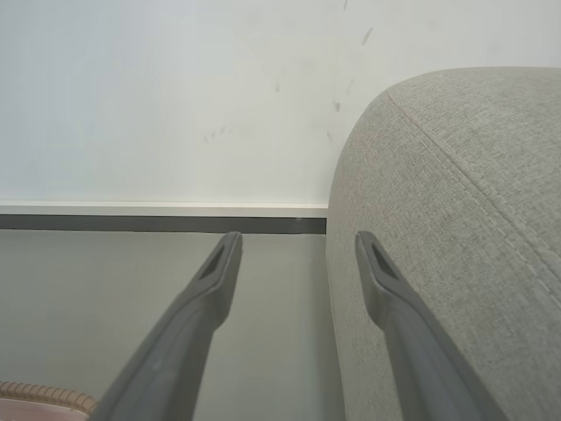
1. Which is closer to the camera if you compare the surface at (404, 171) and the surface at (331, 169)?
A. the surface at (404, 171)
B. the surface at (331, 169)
A. the surface at (404, 171)
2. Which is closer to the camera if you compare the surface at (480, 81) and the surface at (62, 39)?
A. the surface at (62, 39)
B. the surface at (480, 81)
B. the surface at (480, 81)
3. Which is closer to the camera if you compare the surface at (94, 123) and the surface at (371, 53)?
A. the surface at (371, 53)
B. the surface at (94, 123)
A. the surface at (371, 53)
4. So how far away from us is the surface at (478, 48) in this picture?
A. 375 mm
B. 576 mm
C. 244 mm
A. 375 mm
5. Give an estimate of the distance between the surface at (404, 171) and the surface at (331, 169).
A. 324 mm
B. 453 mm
A. 324 mm
